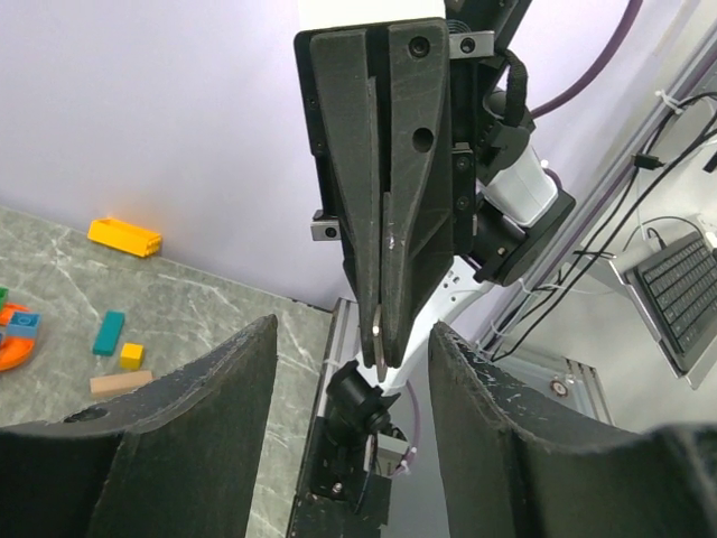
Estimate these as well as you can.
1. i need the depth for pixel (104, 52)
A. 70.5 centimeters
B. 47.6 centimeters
A
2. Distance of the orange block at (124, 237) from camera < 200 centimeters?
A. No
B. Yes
B
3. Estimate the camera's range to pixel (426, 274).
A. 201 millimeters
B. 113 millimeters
A
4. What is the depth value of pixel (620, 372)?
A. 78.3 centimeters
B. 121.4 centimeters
B
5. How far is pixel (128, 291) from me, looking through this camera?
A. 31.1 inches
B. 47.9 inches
A
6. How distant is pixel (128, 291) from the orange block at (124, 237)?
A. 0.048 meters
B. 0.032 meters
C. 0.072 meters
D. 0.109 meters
D
